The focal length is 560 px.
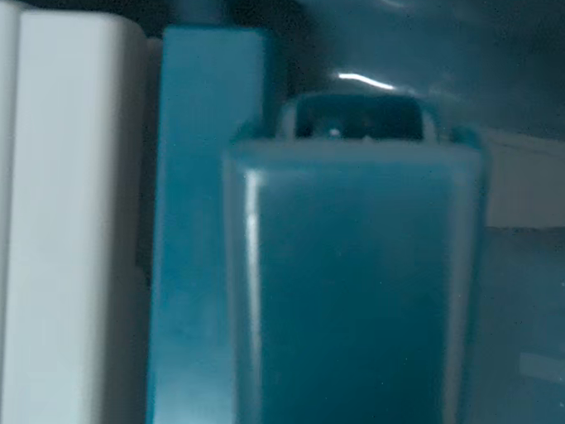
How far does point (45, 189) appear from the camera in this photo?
0.452 ft

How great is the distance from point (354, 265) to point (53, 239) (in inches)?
3.88

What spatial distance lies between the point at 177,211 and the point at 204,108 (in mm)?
22

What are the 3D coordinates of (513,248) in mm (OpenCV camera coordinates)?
(61, 9, 140)

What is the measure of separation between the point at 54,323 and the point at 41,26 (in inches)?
2.55

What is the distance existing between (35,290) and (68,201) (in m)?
0.022

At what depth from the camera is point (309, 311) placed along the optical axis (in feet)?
0.206

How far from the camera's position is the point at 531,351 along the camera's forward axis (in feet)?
0.466

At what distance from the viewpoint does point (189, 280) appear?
128 mm

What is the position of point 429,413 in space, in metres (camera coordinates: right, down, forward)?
(0.017, 0.022, 0.064)

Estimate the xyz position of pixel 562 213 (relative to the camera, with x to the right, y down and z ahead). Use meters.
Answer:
(0.072, 0.000, 0.135)

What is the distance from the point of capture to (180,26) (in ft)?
0.408

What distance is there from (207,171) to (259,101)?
18 mm

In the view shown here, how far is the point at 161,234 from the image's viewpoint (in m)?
0.130

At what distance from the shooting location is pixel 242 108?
12.2cm

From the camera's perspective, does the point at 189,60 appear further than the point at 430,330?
Yes

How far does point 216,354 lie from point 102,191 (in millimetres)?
43

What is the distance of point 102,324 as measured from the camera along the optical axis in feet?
0.448

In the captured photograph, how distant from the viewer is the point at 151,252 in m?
0.139
